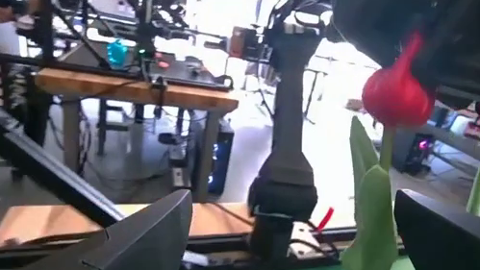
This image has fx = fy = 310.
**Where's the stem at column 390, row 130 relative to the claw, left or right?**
I'm going with right.

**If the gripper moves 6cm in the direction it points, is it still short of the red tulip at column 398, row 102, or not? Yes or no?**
no

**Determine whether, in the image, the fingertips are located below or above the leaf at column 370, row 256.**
In the image, the fingertips are above the leaf at column 370, row 256.

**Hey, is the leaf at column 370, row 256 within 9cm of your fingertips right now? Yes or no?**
yes

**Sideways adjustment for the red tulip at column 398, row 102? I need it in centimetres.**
It's 3.9cm right.

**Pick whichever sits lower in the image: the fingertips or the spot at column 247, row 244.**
The spot at column 247, row 244 is lower in the image.

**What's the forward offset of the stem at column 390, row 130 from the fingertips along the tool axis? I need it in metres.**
0.028m more.

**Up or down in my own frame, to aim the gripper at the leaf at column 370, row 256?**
It's down.

